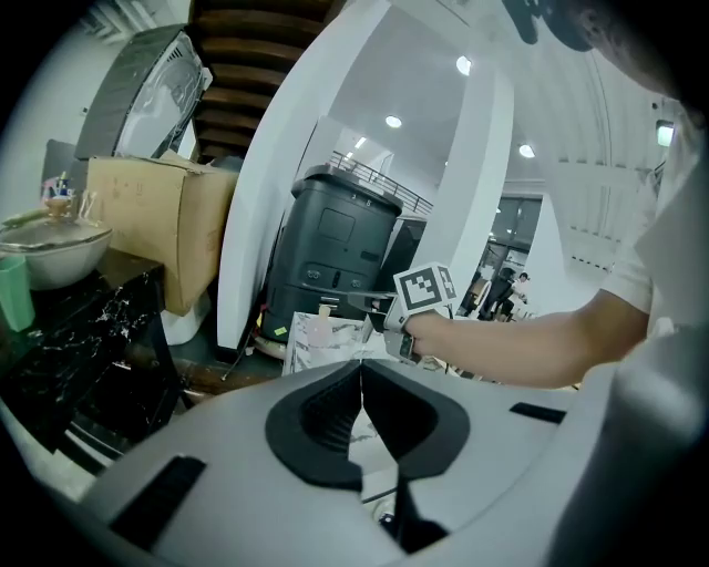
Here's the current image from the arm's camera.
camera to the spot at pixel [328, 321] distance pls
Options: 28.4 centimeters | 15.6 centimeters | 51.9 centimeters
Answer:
51.9 centimeters
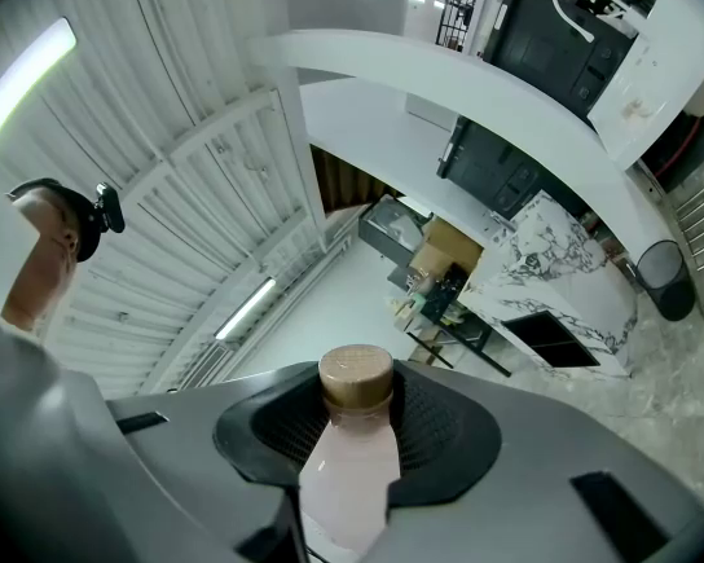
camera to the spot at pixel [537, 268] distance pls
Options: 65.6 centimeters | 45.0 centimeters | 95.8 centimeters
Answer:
45.0 centimeters
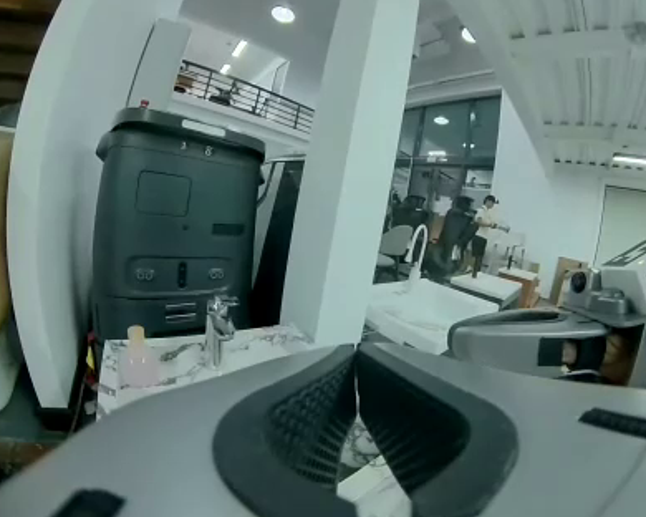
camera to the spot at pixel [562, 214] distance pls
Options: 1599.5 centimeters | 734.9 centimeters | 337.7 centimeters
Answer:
337.7 centimeters
